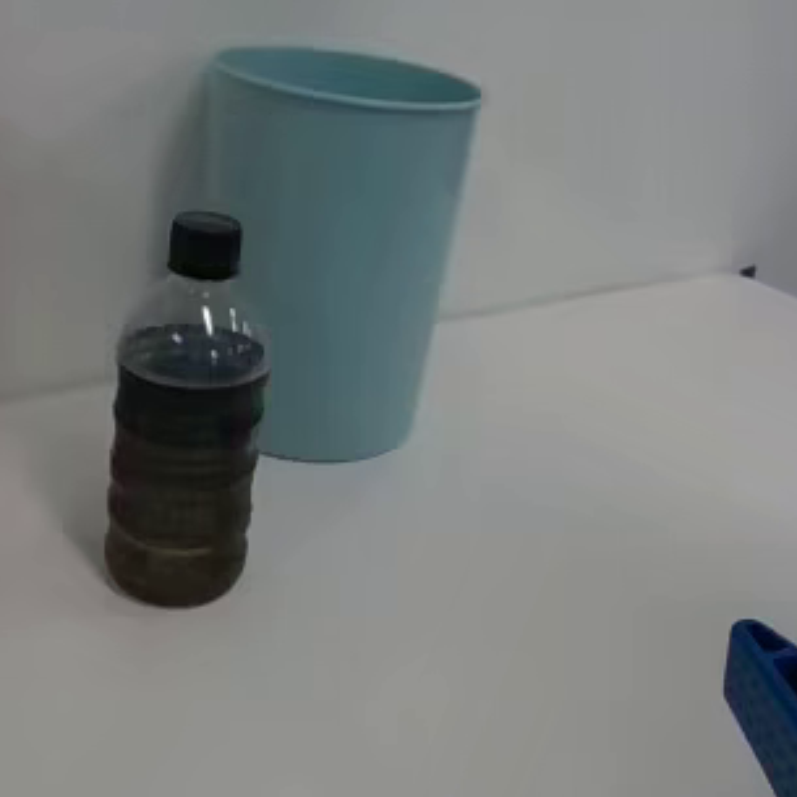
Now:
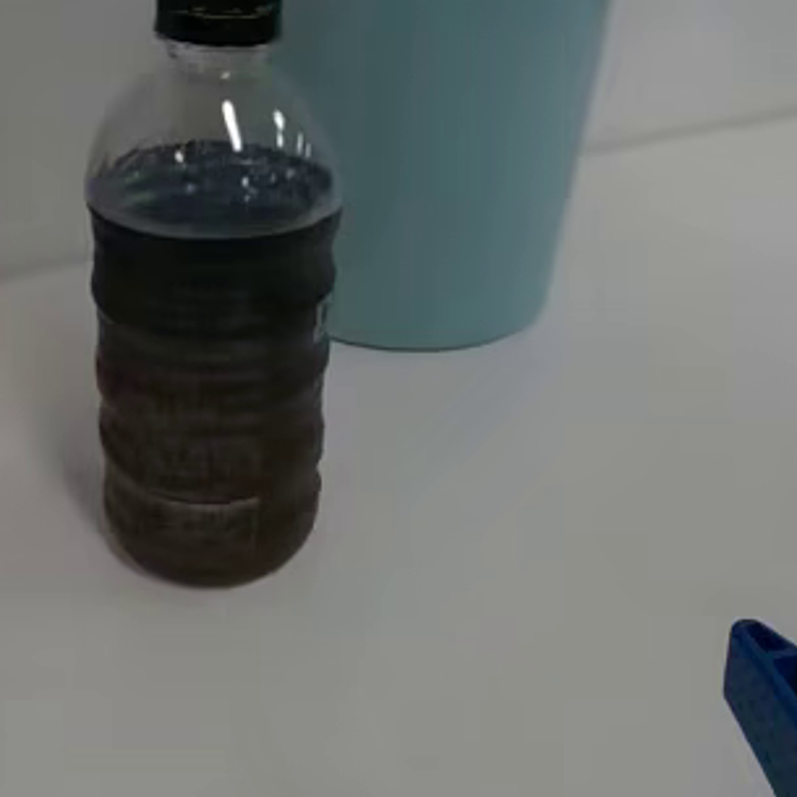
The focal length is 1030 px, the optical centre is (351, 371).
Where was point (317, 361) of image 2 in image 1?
[250, 464]
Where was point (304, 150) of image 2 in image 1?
[247, 332]
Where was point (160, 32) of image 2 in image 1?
[170, 269]
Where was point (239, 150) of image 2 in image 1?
[210, 333]
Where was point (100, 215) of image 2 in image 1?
[125, 368]
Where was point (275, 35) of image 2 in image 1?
[236, 273]
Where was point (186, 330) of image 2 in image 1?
[174, 440]
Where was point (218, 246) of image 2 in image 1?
[196, 391]
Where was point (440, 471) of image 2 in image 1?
[328, 542]
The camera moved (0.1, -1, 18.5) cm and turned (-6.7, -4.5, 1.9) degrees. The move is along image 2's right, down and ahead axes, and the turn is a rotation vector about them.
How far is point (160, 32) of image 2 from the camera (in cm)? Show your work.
Match in image 1: (170, 269)
Lens distortion: small
Without the rotation = (170, 269) rotated by (6.7, 4.5, -1.9) degrees = (245, 152)
Disparity in y = 152 - 32 = 120 px
Pixels from centre = 152 - 371 = -219 px
Depth = (focal length × move down - pixels from centre × move ahead) / disparity = (1030 × (-1) - (-219) × 18.5) / 120 = (-1030 - (-4051.5)) / 120 = 3021.5 / 120 = 25.2 cm
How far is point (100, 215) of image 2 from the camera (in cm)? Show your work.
Match in image 1: (125, 368)
Lens distortion: small
Without the rotation = (125, 368) rotated by (6.7, 4.5, -1.9) degrees = (205, 254)
Disparity in x = 205 - 100 = 105 px
Pixels from centre = 205 - 351 = -146 px
Depth = (focal length × move right - pixels from centre × move ahead) / disparity = (1030 × 0.1 - (-146) × 18.5) / 105 = (103 - (-2701)) / 105 = 2804 / 105 = 26.7 cm
